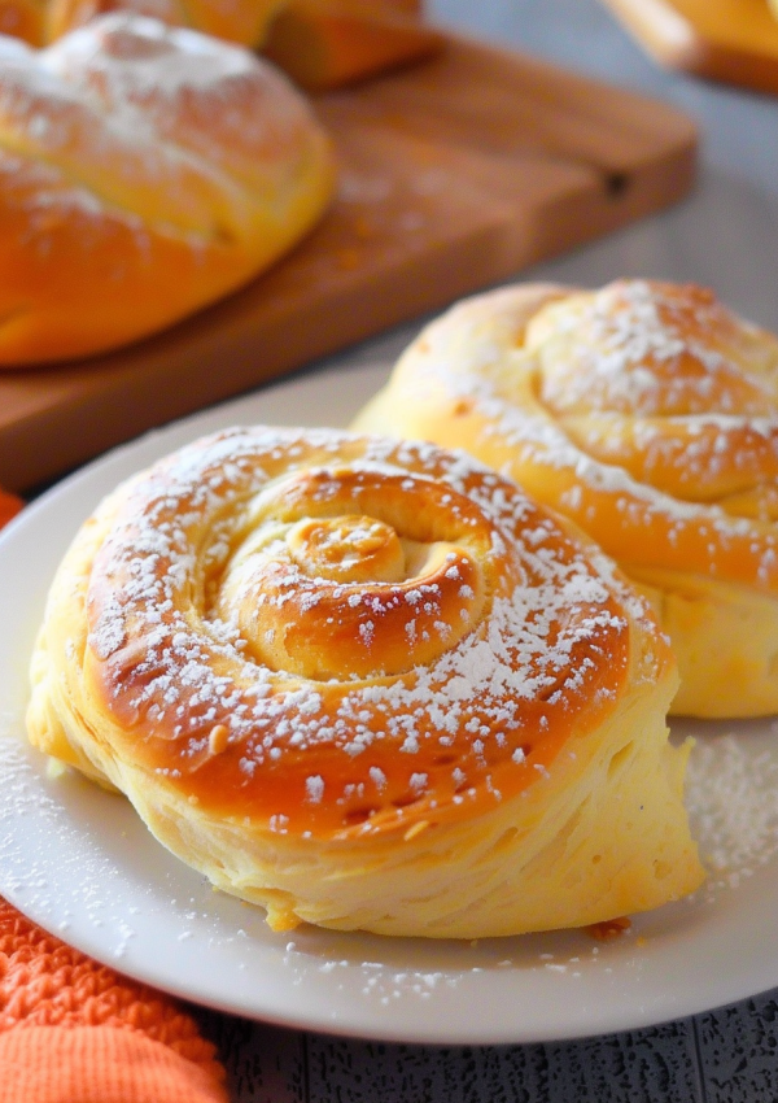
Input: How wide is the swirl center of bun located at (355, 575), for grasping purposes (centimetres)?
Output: Approximately 4.6 cm
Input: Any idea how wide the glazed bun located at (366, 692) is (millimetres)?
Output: Approximately 109 mm
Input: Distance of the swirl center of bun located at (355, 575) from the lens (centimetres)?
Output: Approximately 31.1 cm
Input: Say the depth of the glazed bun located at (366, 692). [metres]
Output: Approximately 0.295 m
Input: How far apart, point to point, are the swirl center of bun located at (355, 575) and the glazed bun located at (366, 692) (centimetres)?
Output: Approximately 2.5 cm
